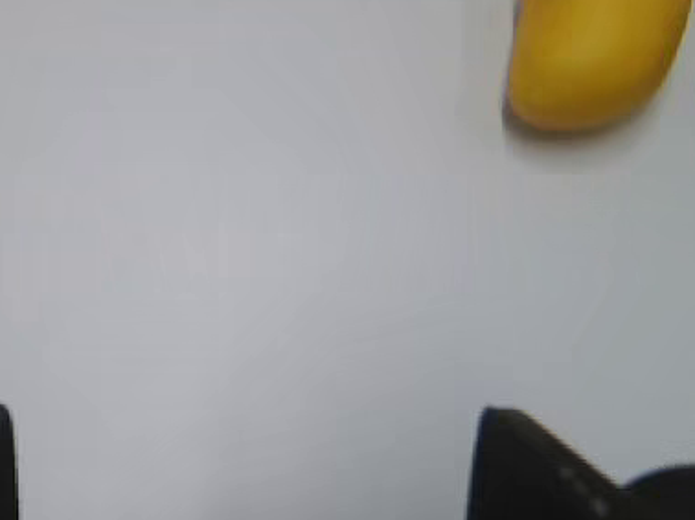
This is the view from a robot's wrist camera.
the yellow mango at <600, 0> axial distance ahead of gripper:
9.5 inches
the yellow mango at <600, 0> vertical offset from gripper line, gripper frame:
1.2 inches up
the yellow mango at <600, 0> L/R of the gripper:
right
